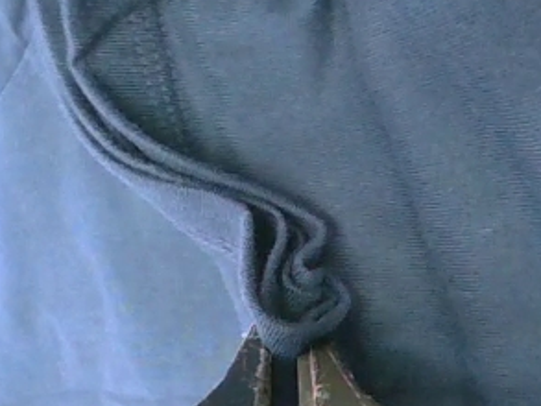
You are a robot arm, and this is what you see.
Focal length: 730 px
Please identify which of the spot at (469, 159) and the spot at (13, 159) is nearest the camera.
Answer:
the spot at (469, 159)
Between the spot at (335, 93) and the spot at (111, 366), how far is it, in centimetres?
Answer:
about 15.7 centimeters
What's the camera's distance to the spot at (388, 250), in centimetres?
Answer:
about 15.4 centimeters
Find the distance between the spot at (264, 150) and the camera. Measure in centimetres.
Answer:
about 16.2 centimeters
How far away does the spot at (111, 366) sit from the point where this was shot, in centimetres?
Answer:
about 26.7 centimeters
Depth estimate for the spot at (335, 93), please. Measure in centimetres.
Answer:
about 15.5 centimeters
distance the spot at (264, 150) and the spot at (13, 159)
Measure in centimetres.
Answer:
about 13.1 centimeters
